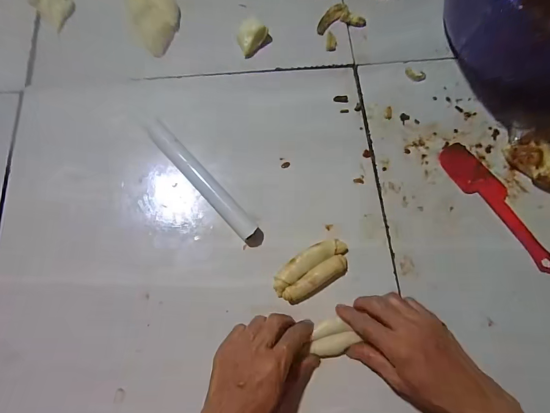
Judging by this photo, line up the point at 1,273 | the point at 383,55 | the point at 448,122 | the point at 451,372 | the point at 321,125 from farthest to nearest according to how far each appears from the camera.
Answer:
1. the point at 383,55
2. the point at 321,125
3. the point at 448,122
4. the point at 1,273
5. the point at 451,372

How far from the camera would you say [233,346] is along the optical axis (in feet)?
1.016

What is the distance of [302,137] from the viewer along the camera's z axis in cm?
51.7

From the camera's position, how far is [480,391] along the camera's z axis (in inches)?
11.00

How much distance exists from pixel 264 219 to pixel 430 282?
25.8 centimetres

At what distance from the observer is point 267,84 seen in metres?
0.490

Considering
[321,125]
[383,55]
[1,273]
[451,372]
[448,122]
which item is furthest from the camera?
[383,55]

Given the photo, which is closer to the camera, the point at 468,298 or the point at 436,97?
the point at 468,298

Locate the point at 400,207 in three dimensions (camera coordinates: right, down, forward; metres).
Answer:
(0.169, 0.002, 0.414)

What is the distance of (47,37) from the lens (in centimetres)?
47.5

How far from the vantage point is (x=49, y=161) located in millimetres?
440

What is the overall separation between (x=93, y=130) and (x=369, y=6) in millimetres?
559

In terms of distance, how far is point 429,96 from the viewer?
46.3 centimetres

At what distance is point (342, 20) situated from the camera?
0.499m

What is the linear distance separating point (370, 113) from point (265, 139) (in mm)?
170

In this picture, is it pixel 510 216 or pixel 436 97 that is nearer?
pixel 510 216

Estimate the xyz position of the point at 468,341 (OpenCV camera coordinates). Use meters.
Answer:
(0.236, 0.164, 0.372)

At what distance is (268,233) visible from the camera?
0.508m

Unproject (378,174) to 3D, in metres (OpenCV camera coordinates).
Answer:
(0.144, -0.045, 0.427)

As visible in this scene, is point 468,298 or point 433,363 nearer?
point 433,363

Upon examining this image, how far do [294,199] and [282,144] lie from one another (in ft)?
0.308

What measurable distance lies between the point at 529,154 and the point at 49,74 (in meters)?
0.706
